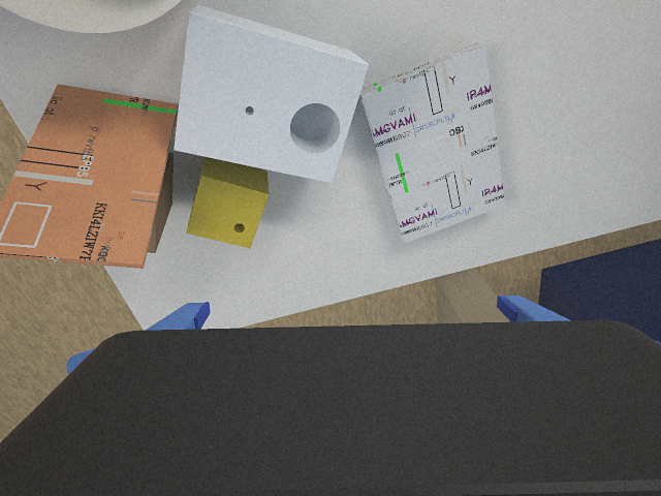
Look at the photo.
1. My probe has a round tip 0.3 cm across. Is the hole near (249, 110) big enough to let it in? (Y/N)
Y.
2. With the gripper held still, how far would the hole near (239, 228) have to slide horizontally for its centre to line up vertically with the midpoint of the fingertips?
Roughly 11.2 cm.
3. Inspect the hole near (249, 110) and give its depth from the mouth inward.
Roughly 0.7 cm.
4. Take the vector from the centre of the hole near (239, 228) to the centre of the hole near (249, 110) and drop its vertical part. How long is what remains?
Roughly 11.3 cm.
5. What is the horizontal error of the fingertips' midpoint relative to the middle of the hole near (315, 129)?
Roughly 1.2 cm.
